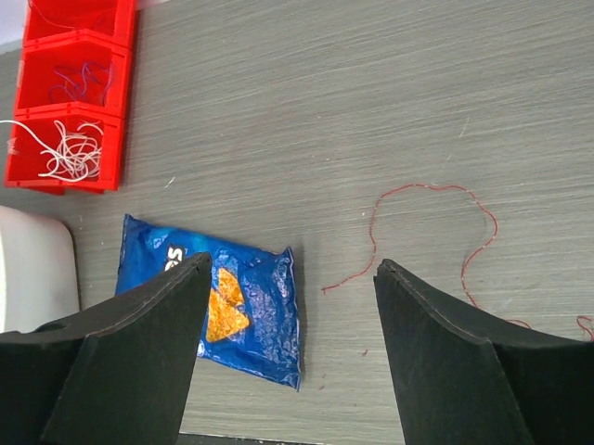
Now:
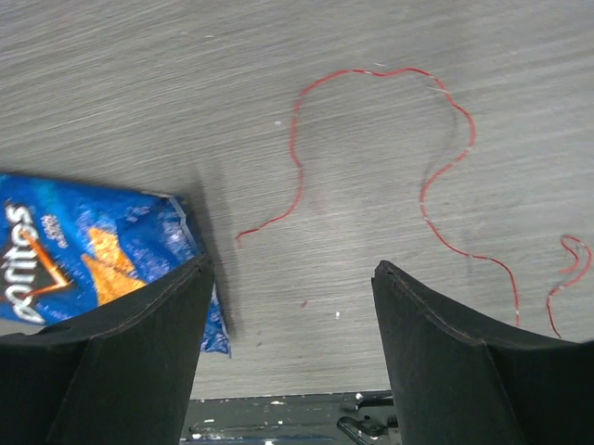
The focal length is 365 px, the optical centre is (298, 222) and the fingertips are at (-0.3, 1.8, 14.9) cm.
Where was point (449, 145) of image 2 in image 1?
[481, 239]
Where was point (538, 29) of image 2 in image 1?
[537, 172]
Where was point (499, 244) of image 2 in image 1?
[525, 318]
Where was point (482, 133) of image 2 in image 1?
[505, 233]
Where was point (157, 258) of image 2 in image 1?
[263, 295]
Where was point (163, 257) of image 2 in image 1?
[268, 294]
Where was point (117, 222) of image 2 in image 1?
[241, 265]
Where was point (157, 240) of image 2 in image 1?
[267, 279]
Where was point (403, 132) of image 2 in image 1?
[449, 227]
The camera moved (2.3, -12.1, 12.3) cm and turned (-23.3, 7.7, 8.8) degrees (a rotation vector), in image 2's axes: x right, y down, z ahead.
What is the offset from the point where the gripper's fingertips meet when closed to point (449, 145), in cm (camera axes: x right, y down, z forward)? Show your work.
In image 1: (481, 239)
Lens distortion: small
Corrected for the turn = (481, 239) rotated by (23.3, -7.7, -8.8) degrees = (423, 62)
Shift in y = 62 - 145 = -83 px
Pixels from centre = 62 - 222 = -160 px
Depth = (focal length × move down - pixels from centre × move ahead) / shift = (365 × (-12.1) - (-160) × 12.3) / (-83) = (-4416.5 - (-1968)) / (-83) = -2448.5 / (-83) = 29.5 cm
Right of the camera = (x - centre x) × depth / focal length = (449 - 298) × 29.5 / 365 = 12.2 cm
Down from the camera = (y - centre y) × depth / focal length = (145 - 222) × 29.5 / 365 = -6.2 cm
From the fingertips = (right, down, depth) - fingertips = (12.2, -6.2, 29.5) - (-0.3, 1.8, 14.9) = (12.5, -8.0, 14.6) cm
Would closing now pinch that exact spot? no
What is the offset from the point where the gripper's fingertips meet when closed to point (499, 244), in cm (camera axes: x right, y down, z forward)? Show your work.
In image 1: (525, 318)
Lens distortion: small
Corrected for the turn = (525, 318) rotated by (23.3, -7.7, -8.8) degrees = (461, 136)
Shift in y = 136 - 244 = -108 px
Pixels from centre = 136 - 222 = -86 px
Depth = (focal length × move down - pixels from centre × move ahead) / shift = (365 × (-12.1) - (-86) × 12.3) / (-108) = (-4416.5 - (-1057.8)) / (-108) = -3358.7 / (-108) = 31.1 cm
Right of the camera ≈ 17.4 cm
Down from the camera ≈ 1.9 cm
From the fingertips = (right, down, depth) - fingertips = (17.4, 1.9, 31.1) - (-0.3, 1.8, 14.9) = (17.7, 0.1, 16.2) cm
Would closing now pinch that exact spot? no
